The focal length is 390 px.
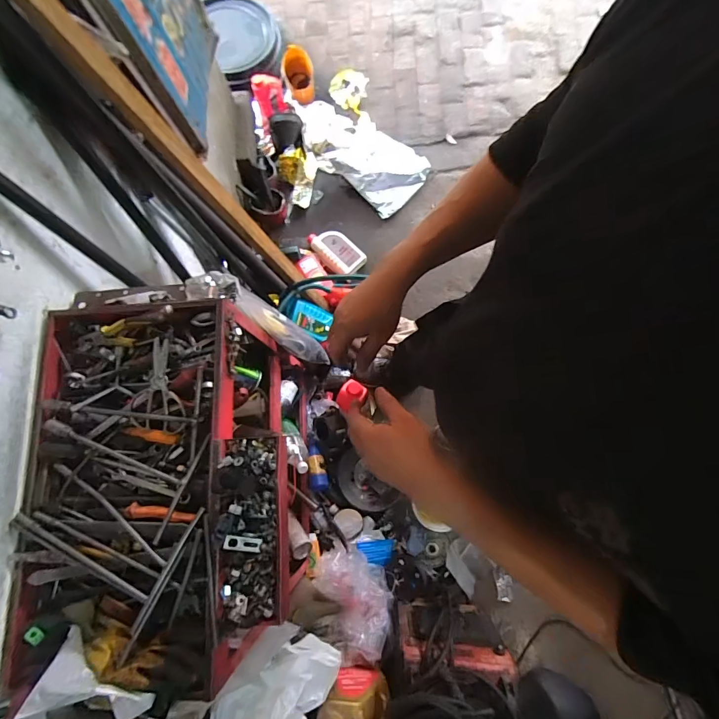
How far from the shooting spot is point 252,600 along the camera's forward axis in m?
0.653

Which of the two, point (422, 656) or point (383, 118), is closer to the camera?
point (422, 656)

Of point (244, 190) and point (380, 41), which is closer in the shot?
point (244, 190)

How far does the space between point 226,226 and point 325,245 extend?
468 millimetres

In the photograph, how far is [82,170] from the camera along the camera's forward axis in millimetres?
883

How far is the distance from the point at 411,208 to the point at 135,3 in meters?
1.026

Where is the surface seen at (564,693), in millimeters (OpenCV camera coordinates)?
(617, 1004, 1175)

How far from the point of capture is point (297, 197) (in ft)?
5.436

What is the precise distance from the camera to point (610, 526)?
8.49 inches

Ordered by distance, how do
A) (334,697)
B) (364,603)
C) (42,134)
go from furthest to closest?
1. (364,603)
2. (334,697)
3. (42,134)

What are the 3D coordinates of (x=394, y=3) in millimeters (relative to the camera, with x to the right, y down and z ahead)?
(172, -1739, 1907)

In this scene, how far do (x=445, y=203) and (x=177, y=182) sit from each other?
0.814 meters

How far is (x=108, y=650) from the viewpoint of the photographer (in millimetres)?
599

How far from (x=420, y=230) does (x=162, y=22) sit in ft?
3.573

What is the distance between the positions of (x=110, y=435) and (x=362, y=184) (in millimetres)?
1285

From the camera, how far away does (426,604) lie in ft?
3.882

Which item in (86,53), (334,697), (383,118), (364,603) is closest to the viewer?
(86,53)

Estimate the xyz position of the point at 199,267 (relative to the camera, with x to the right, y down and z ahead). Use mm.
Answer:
(-553, -319, 1354)

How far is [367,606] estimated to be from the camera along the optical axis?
1.111 metres

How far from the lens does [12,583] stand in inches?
26.23

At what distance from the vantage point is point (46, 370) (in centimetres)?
76.1

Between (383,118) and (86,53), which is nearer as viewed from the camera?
(86,53)

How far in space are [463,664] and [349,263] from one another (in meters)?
1.291
